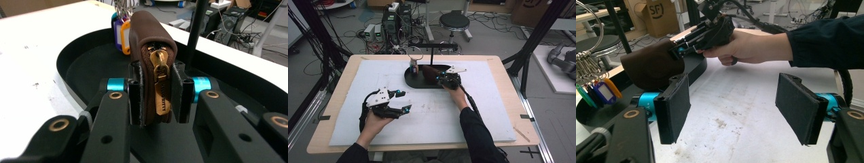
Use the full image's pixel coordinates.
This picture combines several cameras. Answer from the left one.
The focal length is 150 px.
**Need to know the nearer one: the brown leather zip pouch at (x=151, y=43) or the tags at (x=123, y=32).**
the brown leather zip pouch

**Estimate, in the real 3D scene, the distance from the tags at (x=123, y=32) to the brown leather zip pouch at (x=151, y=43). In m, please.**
0.110 m

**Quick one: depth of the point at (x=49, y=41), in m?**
0.281 m

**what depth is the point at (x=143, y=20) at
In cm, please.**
12.9 cm

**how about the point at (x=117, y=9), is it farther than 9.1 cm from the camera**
yes

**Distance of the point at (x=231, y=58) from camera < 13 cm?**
no

